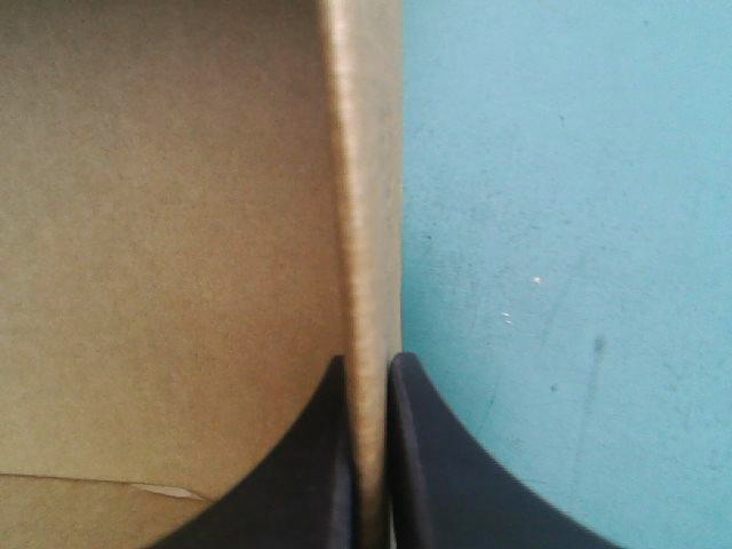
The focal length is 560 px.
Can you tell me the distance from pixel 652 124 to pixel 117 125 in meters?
0.32

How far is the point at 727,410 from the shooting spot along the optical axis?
325 mm

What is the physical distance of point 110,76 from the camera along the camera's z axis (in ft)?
0.59

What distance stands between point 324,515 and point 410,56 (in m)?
0.37

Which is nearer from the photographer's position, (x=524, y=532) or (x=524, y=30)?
(x=524, y=532)

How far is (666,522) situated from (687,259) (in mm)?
151

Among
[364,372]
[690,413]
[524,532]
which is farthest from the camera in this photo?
[690,413]

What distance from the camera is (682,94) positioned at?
364 millimetres

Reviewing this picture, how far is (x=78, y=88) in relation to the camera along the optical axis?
7.19 inches

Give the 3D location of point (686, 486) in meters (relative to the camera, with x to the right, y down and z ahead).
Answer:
(0.181, 0.134, 0.319)

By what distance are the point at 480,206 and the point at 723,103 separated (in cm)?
16.5

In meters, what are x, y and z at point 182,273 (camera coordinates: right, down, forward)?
(-0.062, 0.009, 0.193)

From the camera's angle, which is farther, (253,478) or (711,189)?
(711,189)

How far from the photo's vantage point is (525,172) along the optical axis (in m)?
0.37

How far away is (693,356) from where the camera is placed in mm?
333

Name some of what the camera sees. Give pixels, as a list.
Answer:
- cover (371, 206)

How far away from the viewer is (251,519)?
0.07m

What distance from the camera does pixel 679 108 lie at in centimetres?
36.3
